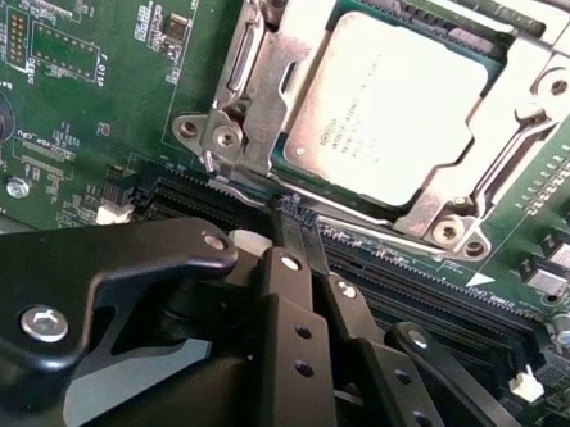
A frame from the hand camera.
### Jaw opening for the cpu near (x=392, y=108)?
4.3 centimeters

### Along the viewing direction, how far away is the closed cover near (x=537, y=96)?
12.1 centimeters

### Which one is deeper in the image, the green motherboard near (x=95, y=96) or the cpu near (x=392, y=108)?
the green motherboard

